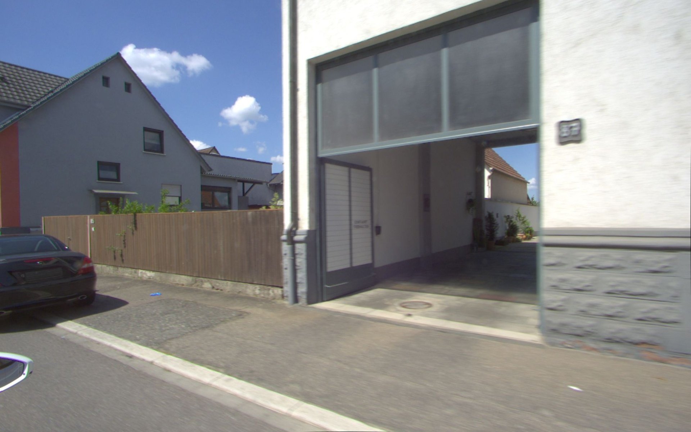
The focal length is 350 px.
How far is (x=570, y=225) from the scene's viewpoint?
156 inches

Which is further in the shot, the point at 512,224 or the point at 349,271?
the point at 512,224

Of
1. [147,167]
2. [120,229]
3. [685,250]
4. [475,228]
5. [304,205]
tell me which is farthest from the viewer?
[147,167]

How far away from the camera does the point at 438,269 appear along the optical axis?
9482 mm

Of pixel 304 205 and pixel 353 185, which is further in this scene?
pixel 353 185

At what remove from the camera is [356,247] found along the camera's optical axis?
7068mm

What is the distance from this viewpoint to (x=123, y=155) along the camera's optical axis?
18.5 m

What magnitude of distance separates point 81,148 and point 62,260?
14693mm

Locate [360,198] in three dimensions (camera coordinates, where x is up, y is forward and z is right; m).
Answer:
(0.47, 7.23, 0.30)

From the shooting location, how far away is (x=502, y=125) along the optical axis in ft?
14.8

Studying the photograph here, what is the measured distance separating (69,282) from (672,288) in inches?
307

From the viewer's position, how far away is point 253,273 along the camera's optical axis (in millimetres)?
6781

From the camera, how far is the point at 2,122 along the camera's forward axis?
637 inches

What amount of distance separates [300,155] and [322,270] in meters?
1.95

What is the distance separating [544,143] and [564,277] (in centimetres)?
150

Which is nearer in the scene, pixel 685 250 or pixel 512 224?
pixel 685 250

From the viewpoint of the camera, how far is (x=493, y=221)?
1431 centimetres

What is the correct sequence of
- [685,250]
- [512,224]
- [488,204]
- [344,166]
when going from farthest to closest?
[512,224] > [488,204] > [344,166] > [685,250]

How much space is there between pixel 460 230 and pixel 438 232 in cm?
189

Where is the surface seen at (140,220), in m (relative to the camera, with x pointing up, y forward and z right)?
(0.05, 9.00, -5.24)

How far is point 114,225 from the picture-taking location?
31.9 ft

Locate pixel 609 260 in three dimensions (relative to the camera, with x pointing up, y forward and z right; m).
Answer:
(-0.38, 3.65, 2.72)

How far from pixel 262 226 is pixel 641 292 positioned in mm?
5513
